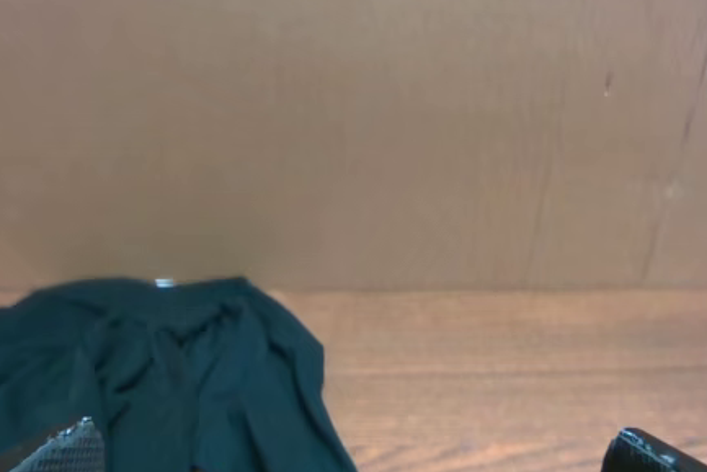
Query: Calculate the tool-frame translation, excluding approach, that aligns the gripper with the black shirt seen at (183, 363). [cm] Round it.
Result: 15 centimetres left, 21 centimetres down
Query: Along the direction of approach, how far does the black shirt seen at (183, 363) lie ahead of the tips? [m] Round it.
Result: 0.31 metres
